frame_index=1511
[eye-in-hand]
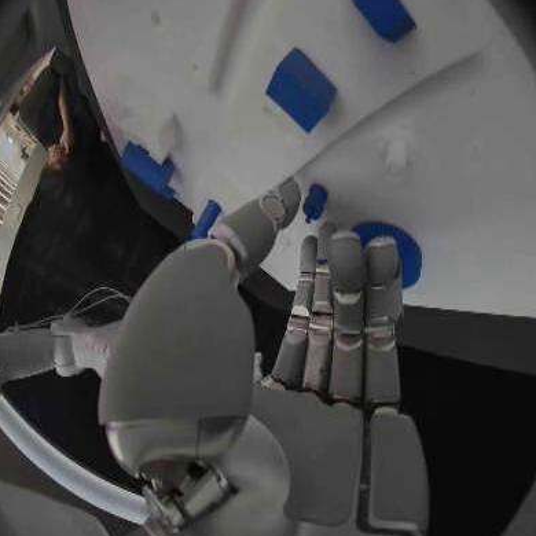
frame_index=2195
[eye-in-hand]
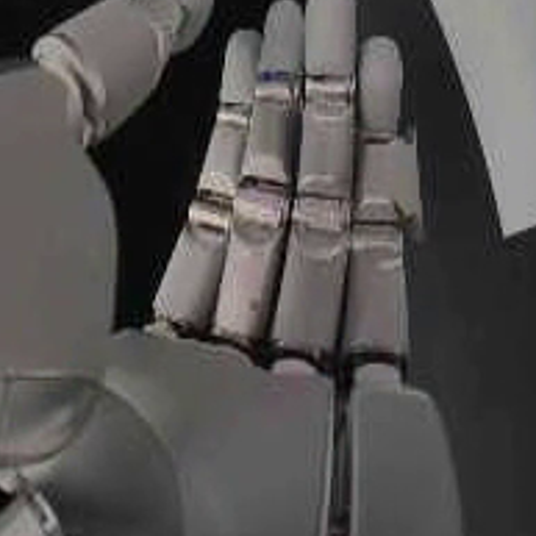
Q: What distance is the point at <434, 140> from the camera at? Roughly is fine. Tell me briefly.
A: 10 inches or so.
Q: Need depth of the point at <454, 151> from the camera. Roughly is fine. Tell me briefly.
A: I'd estimate 9 inches.
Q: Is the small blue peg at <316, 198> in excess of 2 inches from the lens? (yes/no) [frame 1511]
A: Yes
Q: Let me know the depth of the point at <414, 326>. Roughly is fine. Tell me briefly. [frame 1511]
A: That's 8 inches.
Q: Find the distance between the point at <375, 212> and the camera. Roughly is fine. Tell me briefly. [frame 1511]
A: About 4 inches from the camera.
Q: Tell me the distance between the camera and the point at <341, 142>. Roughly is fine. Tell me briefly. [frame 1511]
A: Close to 3 inches.
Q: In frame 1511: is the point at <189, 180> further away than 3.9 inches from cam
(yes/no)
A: Yes
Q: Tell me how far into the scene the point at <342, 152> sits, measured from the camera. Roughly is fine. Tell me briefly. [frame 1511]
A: Roughly 3 inches.
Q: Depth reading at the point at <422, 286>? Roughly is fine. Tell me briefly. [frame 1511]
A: 5 inches, roughly.
